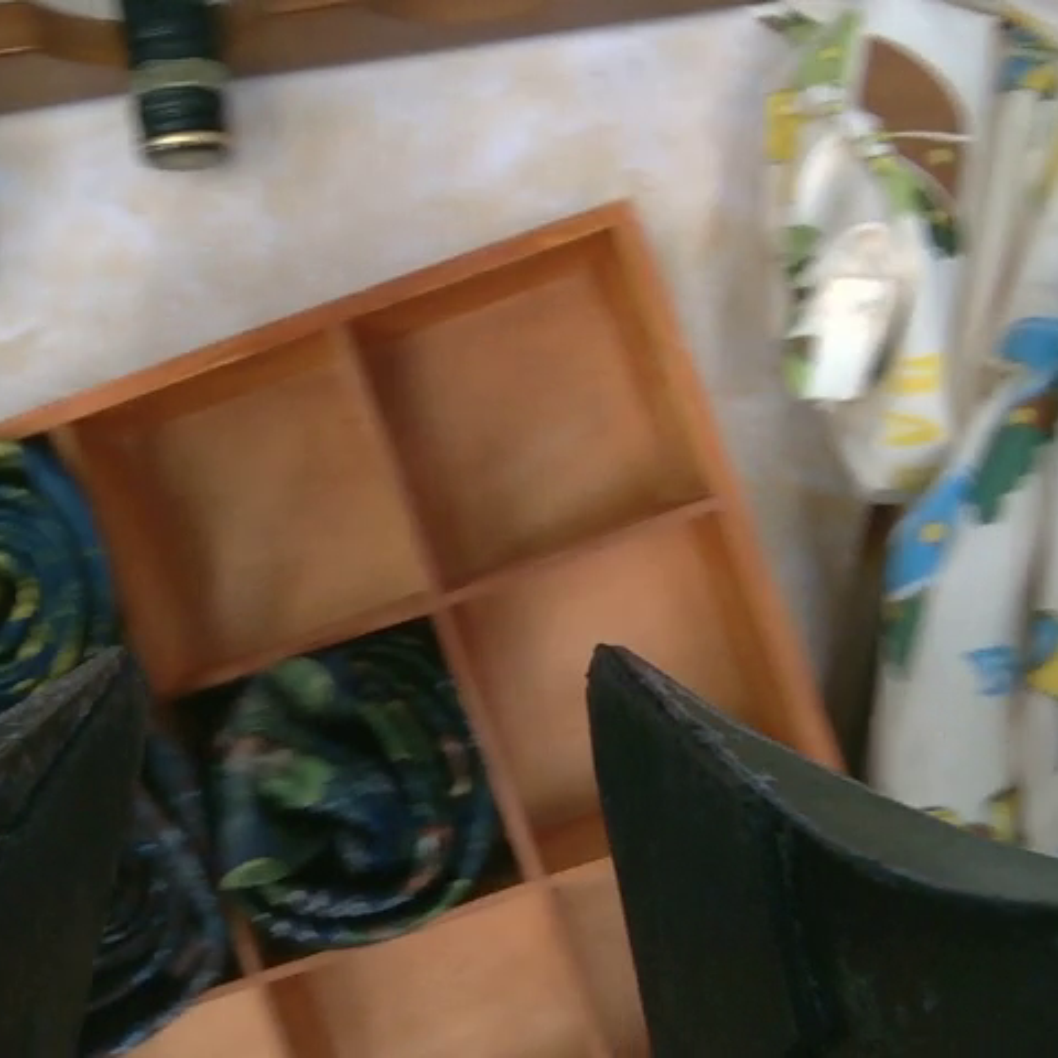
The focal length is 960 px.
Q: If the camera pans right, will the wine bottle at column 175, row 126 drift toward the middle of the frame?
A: no
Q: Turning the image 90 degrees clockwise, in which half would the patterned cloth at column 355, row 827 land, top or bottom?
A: top
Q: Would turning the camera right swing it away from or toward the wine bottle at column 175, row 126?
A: away from
